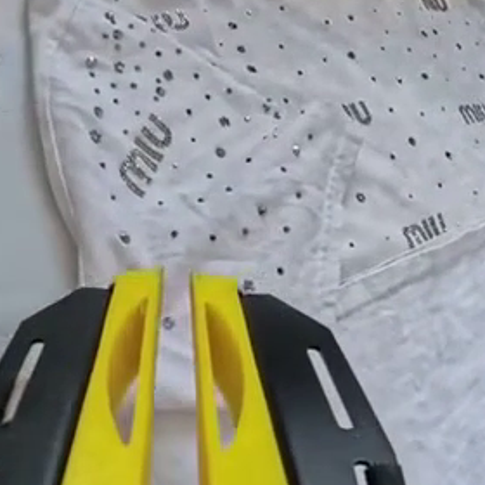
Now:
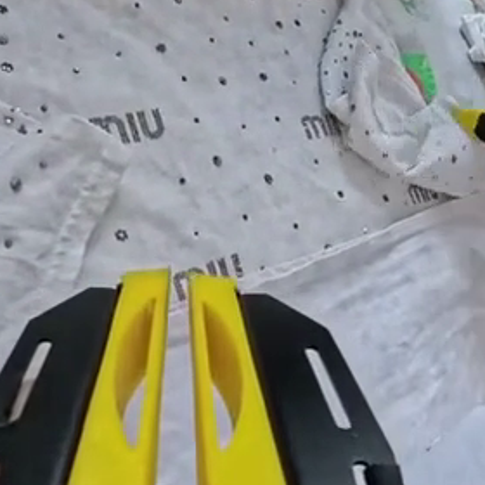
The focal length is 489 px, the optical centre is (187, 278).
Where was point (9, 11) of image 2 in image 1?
[238, 27]
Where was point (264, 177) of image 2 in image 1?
[445, 154]
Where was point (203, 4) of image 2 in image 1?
[369, 20]
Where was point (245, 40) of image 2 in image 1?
[404, 48]
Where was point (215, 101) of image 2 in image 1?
[398, 95]
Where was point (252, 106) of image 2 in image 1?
[423, 99]
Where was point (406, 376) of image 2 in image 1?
out of view
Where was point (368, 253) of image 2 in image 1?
out of view
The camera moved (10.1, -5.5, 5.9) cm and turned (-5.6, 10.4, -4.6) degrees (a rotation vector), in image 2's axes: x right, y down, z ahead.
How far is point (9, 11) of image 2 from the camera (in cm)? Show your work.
In image 1: (238, 27)
Lens distortion: too large to triangulate
Depth ≈ 25.3 cm
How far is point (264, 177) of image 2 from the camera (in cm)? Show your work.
In image 1: (445, 154)
Lens distortion: too large to triangulate
Depth ≈ 32.3 cm
